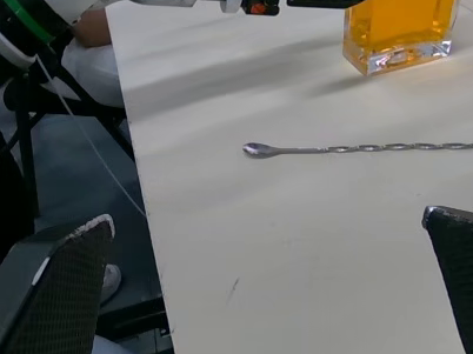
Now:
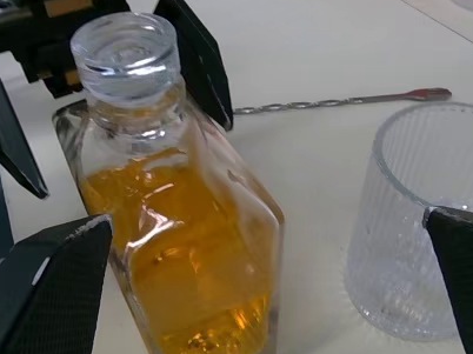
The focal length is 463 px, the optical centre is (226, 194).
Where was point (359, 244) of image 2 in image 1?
out of view
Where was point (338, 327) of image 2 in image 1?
out of view
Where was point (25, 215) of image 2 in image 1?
[165, 228]
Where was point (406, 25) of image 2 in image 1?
out of view
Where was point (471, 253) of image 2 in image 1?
on the gripper
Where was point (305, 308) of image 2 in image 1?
[427, 345]
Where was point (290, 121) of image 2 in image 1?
[414, 162]
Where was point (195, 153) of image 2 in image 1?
moved
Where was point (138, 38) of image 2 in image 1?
moved
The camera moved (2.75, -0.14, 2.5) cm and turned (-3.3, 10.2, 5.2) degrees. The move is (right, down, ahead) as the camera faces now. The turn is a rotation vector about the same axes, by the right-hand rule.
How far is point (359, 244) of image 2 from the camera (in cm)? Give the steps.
In image 1: out of view, so can't triangulate
Depth ≈ 20.7 cm
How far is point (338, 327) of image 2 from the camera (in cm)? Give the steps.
In image 1: out of view, so can't triangulate
Depth ≈ 22.9 cm
